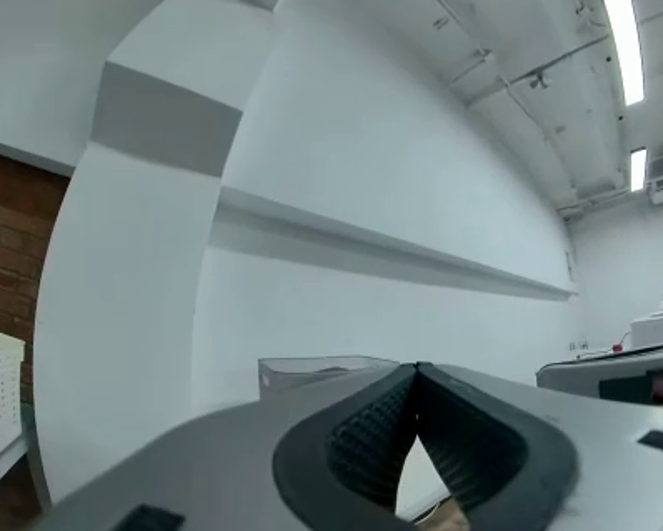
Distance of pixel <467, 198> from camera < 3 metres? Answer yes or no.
yes
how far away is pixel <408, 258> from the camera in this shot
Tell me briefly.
The range from the camera to pixel <408, 258> is 1.26 metres.
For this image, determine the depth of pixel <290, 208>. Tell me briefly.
From the viewpoint of this photo, pixel <290, 208> is 0.86 metres away.
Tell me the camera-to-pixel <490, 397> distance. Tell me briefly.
Looking through the camera, pixel <490, 397> is about 0.07 metres away.
